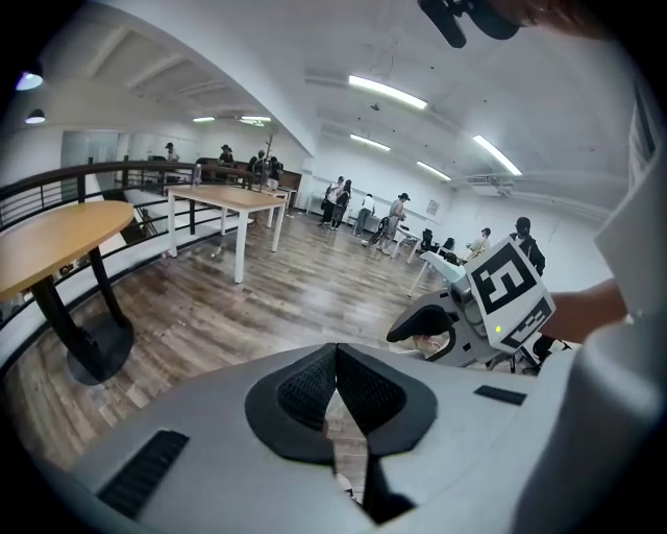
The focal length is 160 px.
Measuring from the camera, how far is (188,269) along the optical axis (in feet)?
4.032

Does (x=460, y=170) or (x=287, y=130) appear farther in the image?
(x=460, y=170)

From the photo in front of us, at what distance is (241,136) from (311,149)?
9.591ft

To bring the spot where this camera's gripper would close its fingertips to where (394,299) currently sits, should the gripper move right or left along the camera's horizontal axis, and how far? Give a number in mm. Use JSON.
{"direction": "right", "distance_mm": 823}

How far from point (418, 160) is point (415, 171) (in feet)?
1.602

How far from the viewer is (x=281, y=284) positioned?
5.220 feet

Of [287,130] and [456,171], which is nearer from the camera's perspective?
[287,130]

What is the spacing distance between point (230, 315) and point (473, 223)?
6.159 metres

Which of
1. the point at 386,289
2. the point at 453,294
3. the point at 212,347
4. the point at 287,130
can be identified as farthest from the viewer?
the point at 287,130

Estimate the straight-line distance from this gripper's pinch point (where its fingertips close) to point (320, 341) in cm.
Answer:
115.1

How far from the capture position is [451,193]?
4.967 metres

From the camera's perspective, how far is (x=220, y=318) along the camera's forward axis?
0.972 meters

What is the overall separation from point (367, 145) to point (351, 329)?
5897 mm

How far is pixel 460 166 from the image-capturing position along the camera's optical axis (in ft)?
11.943

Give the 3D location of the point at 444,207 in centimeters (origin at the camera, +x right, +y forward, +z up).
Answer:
(430.2, 522.3, 230.2)

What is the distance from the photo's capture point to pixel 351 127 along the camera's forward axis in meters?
3.992

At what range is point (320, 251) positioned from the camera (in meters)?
2.758

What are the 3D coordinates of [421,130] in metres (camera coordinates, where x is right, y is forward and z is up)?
(2.244, 3.004, 3.475)

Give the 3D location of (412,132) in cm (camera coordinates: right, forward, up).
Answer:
(211.6, 327.0, 361.5)

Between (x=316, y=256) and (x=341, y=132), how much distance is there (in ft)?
15.767

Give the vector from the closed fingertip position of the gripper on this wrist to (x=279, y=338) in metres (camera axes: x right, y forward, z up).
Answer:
(-0.394, 0.923, -0.464)

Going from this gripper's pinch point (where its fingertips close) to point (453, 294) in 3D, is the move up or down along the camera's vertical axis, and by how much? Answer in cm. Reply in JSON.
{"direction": "up", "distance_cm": 2.0}

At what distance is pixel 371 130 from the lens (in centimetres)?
387.8

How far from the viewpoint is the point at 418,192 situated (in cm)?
514.8

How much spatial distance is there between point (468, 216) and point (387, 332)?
5325mm

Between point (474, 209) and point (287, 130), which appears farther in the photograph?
point (474, 209)

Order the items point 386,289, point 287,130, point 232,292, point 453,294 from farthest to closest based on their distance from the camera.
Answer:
point 287,130 → point 386,289 → point 232,292 → point 453,294
